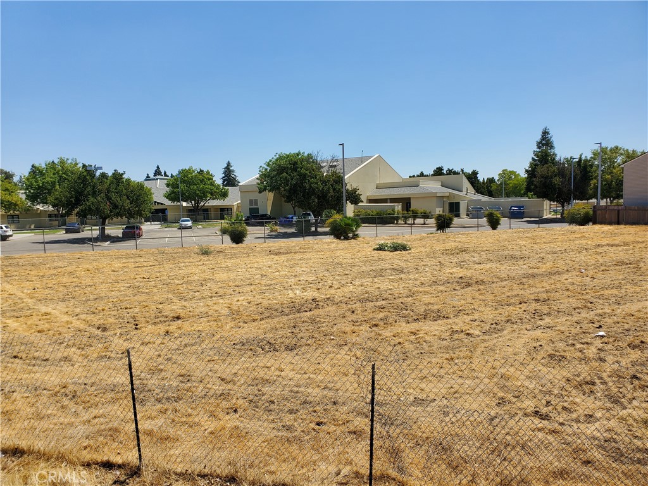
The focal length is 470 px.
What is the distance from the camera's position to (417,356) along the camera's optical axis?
888cm

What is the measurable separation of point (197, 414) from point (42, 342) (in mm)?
5687

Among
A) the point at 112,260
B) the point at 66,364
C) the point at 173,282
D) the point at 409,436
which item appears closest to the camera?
the point at 409,436

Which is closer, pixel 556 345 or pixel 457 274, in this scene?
pixel 556 345

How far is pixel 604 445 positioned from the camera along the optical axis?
5.77 m

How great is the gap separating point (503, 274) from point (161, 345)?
12.5m

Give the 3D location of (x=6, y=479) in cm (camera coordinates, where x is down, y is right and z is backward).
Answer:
(264, -355, -526)

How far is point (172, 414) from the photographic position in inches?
266

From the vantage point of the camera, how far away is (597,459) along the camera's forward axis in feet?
18.1

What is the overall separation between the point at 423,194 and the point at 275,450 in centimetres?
5946

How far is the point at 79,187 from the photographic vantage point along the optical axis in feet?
139

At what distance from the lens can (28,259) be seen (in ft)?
85.8

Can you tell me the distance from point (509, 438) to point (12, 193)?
79129 mm

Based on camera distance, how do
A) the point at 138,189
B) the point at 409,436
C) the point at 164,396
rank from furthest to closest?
the point at 138,189 → the point at 164,396 → the point at 409,436

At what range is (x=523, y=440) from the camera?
5887mm

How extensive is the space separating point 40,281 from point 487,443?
18.1m

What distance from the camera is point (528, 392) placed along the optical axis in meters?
7.20

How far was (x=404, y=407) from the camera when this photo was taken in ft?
22.6

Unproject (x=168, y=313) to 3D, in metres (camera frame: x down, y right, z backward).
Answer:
(1.87, -4.11, -12.45)

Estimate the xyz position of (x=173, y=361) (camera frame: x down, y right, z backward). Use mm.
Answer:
(2249, -2848, -8922)

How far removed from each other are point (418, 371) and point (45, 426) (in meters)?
5.77

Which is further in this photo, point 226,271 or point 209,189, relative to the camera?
point 209,189

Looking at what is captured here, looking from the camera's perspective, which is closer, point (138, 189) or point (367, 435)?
point (367, 435)
